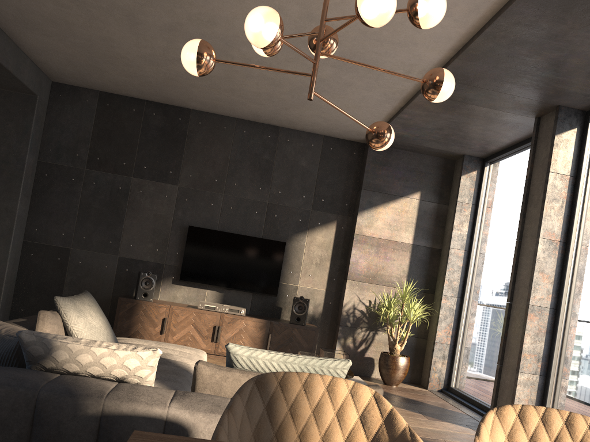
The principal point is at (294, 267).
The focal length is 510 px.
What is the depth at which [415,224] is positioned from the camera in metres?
6.70

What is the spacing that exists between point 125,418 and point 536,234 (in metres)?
4.10

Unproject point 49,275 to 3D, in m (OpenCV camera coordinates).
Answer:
(-3.07, 0.10, 6.37)

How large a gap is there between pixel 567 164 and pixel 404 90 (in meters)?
1.63

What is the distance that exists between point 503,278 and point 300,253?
8.23ft

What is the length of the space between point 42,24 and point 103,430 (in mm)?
4514

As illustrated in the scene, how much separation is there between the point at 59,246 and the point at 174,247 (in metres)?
1.41

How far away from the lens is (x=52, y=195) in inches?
251

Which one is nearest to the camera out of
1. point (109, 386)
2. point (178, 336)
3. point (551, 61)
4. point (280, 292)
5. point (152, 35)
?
point (109, 386)

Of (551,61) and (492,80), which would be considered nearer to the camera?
(551,61)

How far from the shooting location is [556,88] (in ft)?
13.9

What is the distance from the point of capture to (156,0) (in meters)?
3.97

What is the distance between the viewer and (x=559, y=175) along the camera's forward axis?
4.53m

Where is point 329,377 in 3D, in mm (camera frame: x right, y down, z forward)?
(90, 291, 1343)

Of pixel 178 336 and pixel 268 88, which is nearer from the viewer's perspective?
pixel 268 88

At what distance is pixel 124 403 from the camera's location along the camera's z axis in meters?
1.72

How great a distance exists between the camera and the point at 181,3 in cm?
395

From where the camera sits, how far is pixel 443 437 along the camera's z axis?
165 inches

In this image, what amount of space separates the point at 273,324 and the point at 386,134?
11.0 ft

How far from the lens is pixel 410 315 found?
237 inches

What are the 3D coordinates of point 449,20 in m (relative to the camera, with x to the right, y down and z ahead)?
(1.09, -1.74, 3.57)

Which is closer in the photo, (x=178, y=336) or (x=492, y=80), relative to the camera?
(x=492, y=80)

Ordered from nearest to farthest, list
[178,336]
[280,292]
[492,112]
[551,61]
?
[551,61] < [492,112] < [178,336] < [280,292]
